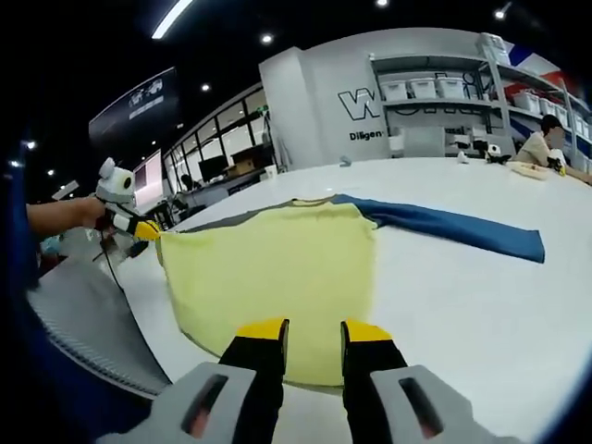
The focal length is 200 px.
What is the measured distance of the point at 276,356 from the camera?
2.68 inches

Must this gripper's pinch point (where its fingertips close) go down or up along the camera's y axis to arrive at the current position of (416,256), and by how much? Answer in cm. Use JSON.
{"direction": "up", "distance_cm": 2.5}

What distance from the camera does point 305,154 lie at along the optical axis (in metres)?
2.71

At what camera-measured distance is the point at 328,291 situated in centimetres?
19.8

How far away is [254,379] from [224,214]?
2.204 feet

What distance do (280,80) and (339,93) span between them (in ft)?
2.97

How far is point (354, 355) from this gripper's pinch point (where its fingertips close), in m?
0.06

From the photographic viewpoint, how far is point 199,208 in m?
2.57

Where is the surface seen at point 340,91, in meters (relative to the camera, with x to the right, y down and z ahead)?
(0.473, -2.030, 2.251)

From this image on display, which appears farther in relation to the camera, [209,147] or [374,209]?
[209,147]

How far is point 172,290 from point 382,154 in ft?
9.26

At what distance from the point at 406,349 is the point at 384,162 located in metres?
0.96

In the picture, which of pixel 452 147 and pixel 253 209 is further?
pixel 452 147

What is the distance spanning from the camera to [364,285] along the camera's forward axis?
0.19m

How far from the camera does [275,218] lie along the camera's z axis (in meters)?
0.45

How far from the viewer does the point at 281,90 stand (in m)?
2.35

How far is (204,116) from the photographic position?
3.86m

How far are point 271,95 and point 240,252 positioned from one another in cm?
305.5

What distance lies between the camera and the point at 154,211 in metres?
0.67

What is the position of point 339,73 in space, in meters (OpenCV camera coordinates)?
(0.461, -2.290, 2.106)

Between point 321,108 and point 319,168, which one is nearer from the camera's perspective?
point 319,168

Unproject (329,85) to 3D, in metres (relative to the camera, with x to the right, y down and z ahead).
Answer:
(0.319, -2.147, 2.262)

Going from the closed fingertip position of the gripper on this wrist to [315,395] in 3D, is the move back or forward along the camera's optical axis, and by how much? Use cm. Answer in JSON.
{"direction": "back", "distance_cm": 2.7}

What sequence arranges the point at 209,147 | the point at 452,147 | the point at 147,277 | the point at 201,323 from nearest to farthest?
the point at 201,323 < the point at 147,277 < the point at 452,147 < the point at 209,147

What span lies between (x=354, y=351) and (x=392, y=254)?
0.585ft

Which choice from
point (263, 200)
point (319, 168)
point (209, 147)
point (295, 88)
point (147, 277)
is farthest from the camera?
point (209, 147)

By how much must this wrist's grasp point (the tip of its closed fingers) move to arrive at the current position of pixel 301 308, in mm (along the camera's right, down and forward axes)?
(-18, 21, 57)
